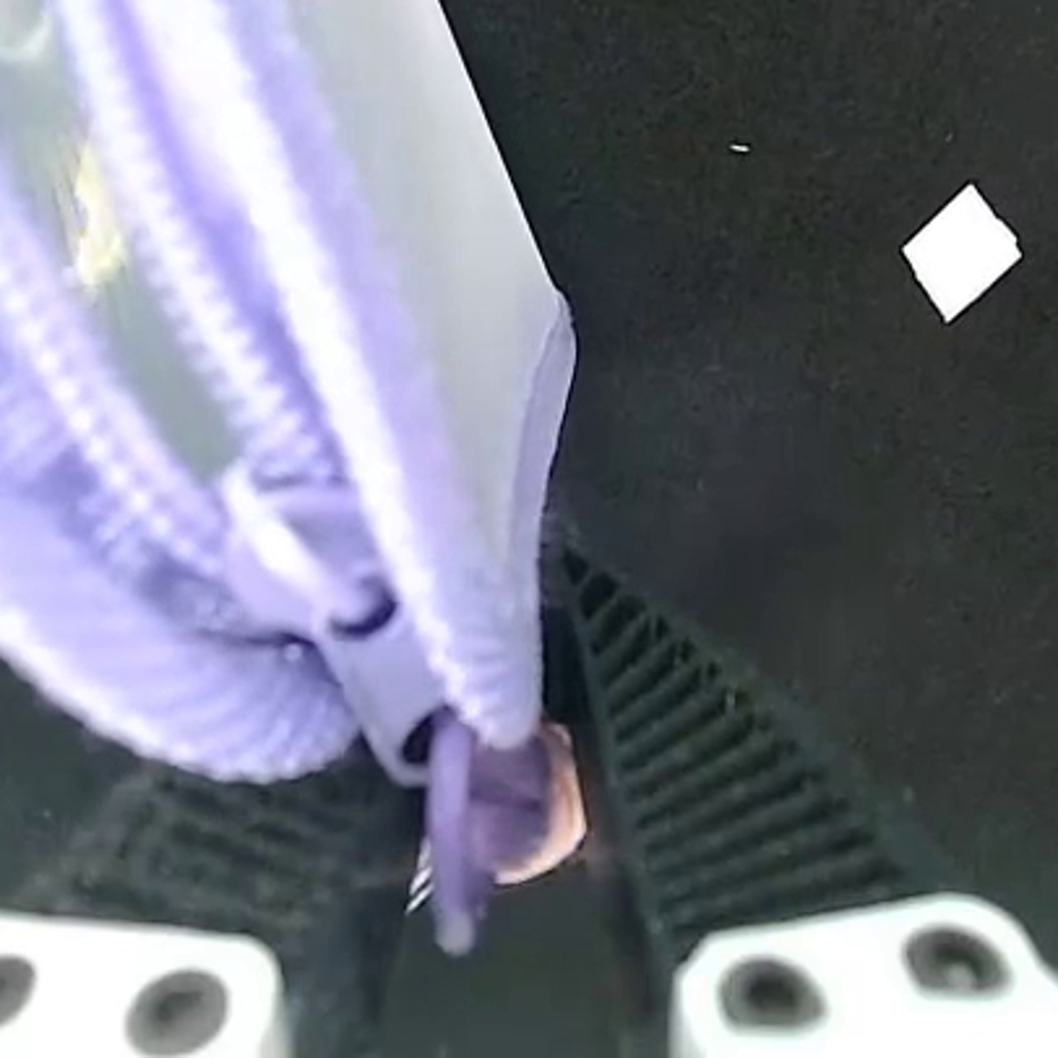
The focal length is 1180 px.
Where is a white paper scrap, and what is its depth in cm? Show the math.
Pixel: (960, 248)
Edges: (919, 288), (1002, 216)
Apparent span = sqrt((1002 - 919)^2 + (288 - 216)^2) = 110 px
Actual span: about 2.5 cm
Depth = focal length * actual span / apparent span = 1180 * 2.5 / 110 = 26.8 cm
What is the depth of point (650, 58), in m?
0.263
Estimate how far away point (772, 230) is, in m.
0.272
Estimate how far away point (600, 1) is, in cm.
25.9
